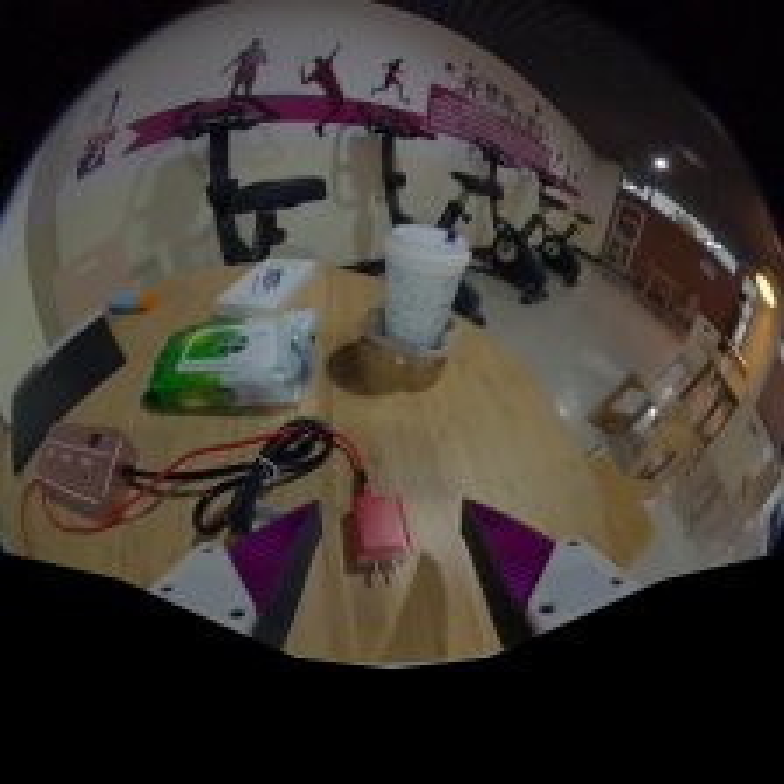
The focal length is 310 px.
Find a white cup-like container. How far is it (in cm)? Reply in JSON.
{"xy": [425, 264], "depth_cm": 26.6}
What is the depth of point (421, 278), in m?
0.277
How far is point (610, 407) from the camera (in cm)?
137.0
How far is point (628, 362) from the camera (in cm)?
225.4
